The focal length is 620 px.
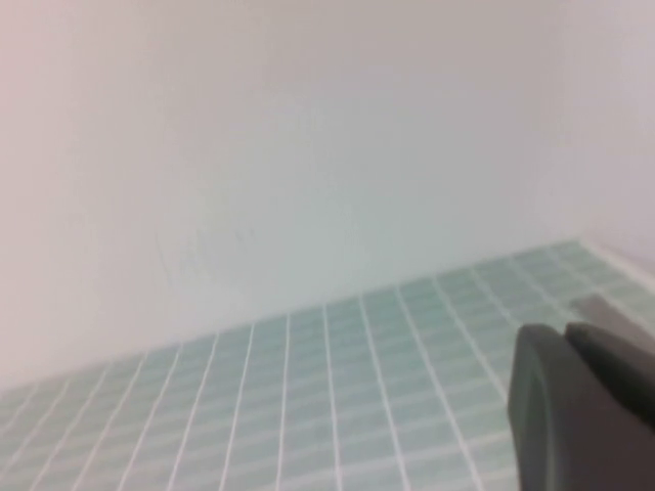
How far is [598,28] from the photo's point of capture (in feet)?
2.169

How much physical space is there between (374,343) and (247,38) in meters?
0.349

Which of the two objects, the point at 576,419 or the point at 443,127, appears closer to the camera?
the point at 576,419

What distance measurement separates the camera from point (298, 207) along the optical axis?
73.3cm

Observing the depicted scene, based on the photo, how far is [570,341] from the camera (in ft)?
0.353

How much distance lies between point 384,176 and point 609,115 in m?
0.258

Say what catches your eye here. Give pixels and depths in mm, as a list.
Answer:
- pale wall [287,153]: 704 mm

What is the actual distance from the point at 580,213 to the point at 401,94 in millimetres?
263

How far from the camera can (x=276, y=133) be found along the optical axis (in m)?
0.694

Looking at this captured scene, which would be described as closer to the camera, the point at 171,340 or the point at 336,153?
the point at 336,153

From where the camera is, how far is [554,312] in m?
0.631

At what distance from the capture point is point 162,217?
2.405 feet

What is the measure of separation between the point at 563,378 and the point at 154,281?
2.369ft

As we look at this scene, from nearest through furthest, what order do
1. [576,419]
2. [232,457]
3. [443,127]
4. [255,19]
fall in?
[576,419] → [232,457] → [255,19] → [443,127]

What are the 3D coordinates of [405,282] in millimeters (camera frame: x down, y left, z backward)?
(31, -102, -787)

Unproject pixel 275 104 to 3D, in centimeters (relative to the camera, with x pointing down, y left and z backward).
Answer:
(-16.9, 5.4, -68.0)

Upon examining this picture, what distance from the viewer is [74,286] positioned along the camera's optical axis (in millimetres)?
772

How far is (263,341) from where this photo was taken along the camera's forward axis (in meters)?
0.751
